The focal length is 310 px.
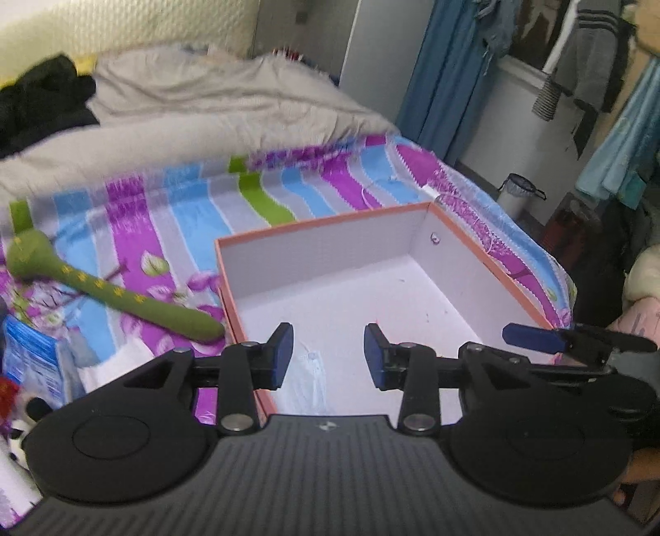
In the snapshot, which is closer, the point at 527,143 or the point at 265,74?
the point at 265,74

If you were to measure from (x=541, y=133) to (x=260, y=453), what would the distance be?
2.336 m

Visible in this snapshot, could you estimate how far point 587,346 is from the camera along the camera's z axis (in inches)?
6.31

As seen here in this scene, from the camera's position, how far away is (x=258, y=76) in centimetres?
92.0

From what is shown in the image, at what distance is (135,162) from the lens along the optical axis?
1.589 feet

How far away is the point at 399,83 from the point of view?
2.019 m

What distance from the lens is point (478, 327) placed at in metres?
0.433

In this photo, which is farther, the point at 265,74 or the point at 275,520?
the point at 265,74

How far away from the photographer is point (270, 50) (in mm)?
1673

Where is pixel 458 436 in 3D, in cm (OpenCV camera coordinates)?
(2.6, 3.6, 5.1)

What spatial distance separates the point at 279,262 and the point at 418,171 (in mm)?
493

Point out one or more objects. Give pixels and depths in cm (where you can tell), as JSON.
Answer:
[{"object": "long green plush toy", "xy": [103, 293], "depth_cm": 34.7}, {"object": "open orange-rimmed box", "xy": [330, 219], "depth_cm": 40.2}, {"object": "blue packet", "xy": [29, 363]}, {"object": "grey duvet", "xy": [198, 103], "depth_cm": 73.3}]

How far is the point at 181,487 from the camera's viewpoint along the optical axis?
1.45 inches

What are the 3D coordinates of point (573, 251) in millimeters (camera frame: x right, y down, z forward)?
(1307, -41, 1269)

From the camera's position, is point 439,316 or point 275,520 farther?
point 439,316

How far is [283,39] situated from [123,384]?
7.274ft

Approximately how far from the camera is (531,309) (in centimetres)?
33.8

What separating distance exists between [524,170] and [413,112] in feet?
3.208
